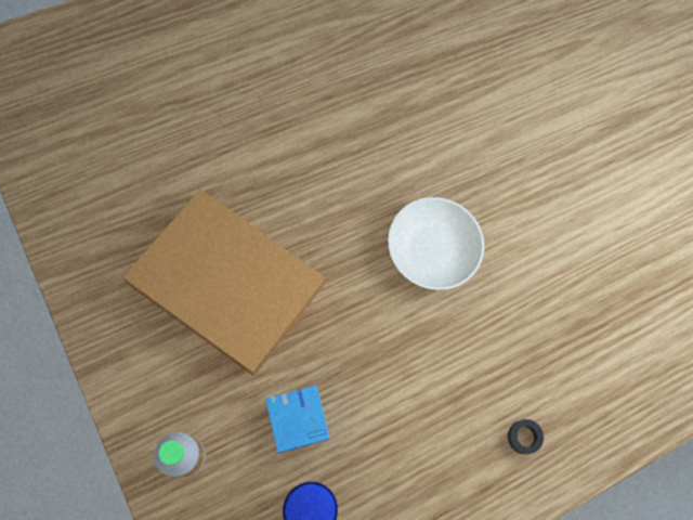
Guess how far the bowl @ <435, 243> is from the lens.
121.0 cm.
Find the depth of the bottle @ <179, 455>.
95.8 cm.
I want to know how far the spot at <53, 462> is from the camera.
196.4 cm.
